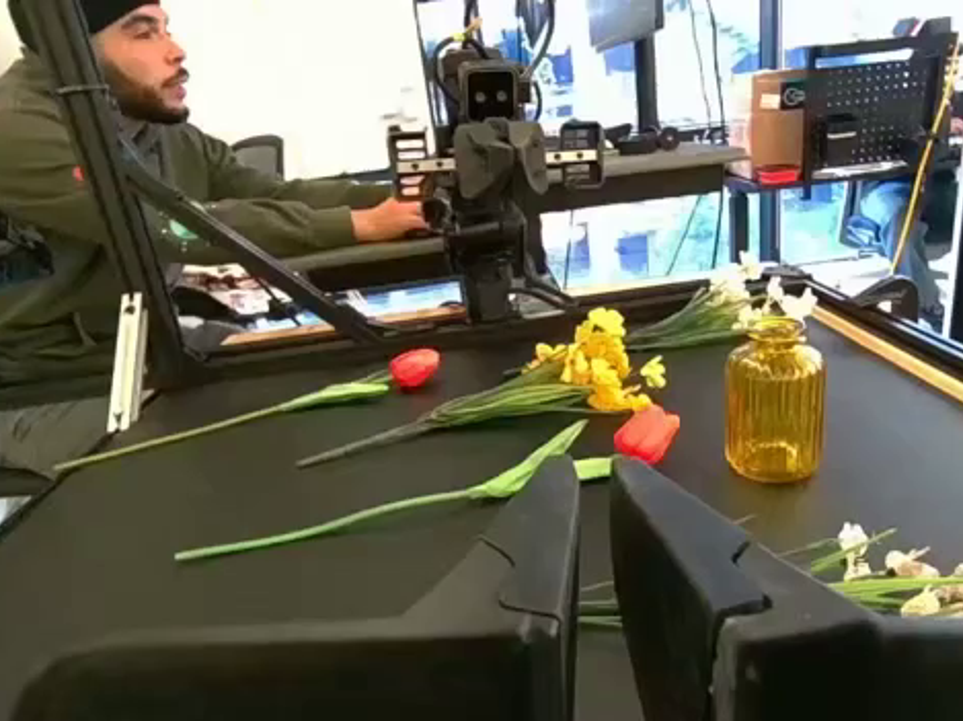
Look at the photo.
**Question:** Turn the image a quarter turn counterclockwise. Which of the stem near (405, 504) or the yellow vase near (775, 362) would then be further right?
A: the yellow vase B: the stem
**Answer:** B

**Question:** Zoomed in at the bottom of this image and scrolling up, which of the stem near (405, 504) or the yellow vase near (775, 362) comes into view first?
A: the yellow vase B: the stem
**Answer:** B

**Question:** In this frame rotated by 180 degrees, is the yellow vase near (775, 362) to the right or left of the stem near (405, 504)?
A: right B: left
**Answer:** B

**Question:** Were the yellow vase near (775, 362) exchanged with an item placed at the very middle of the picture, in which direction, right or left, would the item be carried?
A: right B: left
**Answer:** A

